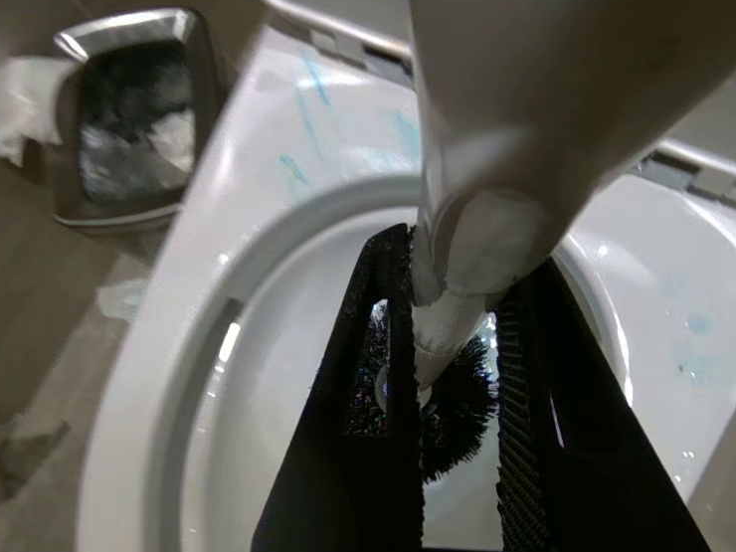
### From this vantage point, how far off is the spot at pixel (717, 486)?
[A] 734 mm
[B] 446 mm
A

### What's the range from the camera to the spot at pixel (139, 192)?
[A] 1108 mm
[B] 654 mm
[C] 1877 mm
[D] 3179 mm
B

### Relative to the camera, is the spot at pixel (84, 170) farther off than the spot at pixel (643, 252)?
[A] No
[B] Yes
B

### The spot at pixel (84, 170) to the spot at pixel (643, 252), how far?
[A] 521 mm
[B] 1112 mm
A

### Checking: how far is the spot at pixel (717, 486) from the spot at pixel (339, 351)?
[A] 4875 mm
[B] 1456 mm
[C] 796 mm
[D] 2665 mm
C

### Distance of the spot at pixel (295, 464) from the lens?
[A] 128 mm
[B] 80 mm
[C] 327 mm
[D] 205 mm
B

